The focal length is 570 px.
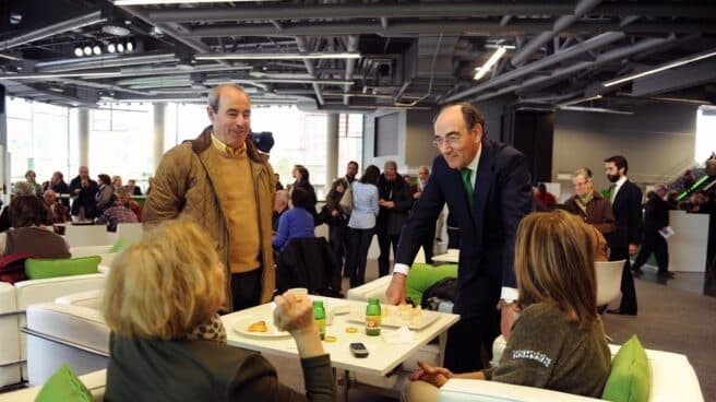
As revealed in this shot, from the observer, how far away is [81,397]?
134 centimetres

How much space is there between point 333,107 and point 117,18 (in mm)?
8702

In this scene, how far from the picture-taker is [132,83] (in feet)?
48.9

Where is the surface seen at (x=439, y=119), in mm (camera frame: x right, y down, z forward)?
(330, -330, 2299)

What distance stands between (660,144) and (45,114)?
1880 cm

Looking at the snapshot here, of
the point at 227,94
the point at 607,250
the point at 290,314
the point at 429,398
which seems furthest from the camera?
the point at 607,250

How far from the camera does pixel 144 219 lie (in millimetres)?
2480

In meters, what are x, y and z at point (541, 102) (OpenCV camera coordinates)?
(4.38, -2.35, 13.49)

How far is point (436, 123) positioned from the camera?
7.58ft

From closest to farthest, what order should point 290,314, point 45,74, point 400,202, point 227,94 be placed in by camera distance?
point 290,314, point 227,94, point 400,202, point 45,74

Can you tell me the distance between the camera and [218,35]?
25.3 ft

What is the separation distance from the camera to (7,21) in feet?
31.6

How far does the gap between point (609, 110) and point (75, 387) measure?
16282mm

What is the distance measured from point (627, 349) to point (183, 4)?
6562 mm

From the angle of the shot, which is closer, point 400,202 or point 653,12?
point 653,12

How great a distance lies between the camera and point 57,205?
800cm

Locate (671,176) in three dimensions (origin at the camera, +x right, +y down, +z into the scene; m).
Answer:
(9.45, -0.74, 17.06)

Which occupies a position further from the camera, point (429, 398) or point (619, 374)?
point (429, 398)

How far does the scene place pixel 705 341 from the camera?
5.34 meters

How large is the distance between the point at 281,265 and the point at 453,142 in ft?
10.3

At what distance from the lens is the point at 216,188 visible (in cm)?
248

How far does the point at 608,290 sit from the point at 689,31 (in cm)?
373
